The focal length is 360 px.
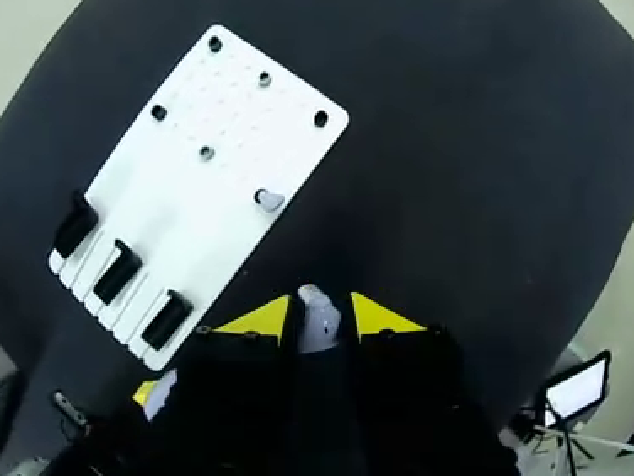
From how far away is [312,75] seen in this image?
28.8 cm

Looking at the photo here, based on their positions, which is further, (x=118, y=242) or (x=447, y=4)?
(x=447, y=4)

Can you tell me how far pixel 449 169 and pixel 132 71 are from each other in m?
0.314

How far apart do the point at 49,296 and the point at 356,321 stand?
354 millimetres

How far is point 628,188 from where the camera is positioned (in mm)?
302

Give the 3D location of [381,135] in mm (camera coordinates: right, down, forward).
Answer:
(56, -87, 294)

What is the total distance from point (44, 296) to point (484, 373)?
45.7 centimetres

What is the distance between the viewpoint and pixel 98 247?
0.953ft

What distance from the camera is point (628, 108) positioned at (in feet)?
0.965

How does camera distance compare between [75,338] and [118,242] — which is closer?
[118,242]

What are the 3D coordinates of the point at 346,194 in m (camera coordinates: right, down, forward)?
(0.025, -0.036, 0.297)

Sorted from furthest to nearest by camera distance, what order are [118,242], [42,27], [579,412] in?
1. [579,412]
2. [42,27]
3. [118,242]

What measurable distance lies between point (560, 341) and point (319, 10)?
0.426 meters

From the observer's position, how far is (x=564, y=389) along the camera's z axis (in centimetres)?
72.8

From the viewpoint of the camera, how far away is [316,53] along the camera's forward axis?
0.941ft

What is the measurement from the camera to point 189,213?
29.0cm

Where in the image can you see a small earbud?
(316,311)

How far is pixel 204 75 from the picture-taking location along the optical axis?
0.922 feet
